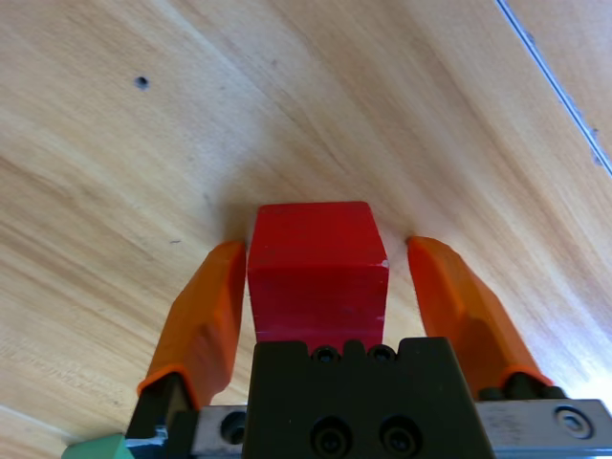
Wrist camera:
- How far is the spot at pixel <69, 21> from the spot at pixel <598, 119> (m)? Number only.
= 0.165
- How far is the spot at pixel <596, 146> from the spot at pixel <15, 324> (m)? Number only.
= 0.244
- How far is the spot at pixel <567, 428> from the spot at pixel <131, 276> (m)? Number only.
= 0.149
